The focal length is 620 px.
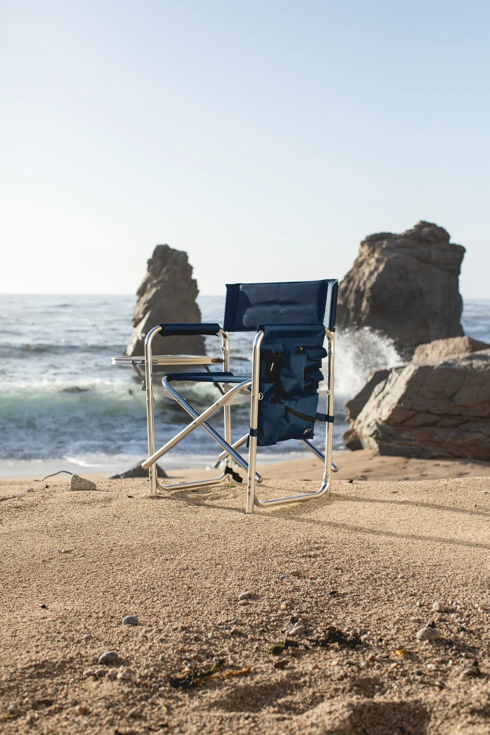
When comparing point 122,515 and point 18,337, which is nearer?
point 122,515

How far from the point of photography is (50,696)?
150cm

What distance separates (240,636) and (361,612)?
1.27 ft

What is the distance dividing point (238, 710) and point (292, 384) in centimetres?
188

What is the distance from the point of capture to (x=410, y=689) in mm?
1517

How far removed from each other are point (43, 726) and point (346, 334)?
24.4 metres

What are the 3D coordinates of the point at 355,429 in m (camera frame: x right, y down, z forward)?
(1.20, 0.67, 6.75)

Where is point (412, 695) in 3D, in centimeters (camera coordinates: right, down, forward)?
(40, 79, 149)

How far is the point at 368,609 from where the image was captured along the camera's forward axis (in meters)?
1.91

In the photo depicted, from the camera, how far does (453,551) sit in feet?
7.94

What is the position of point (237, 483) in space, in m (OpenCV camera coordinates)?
(-0.05, 0.74, 3.98)

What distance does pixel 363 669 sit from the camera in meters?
1.60

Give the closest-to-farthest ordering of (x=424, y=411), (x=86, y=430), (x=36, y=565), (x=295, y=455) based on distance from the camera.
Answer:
(x=36, y=565)
(x=424, y=411)
(x=295, y=455)
(x=86, y=430)

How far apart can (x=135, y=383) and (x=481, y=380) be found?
935 cm

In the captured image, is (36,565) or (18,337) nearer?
(36,565)

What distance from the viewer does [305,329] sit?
10.4 ft

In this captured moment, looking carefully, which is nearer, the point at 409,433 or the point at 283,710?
the point at 283,710

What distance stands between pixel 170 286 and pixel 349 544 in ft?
56.2

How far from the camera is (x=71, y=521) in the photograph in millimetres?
2928

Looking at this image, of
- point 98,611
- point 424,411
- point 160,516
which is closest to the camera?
point 98,611

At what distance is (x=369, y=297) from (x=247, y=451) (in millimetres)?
18700

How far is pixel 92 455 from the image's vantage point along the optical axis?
811 cm

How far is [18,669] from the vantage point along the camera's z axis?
159 centimetres
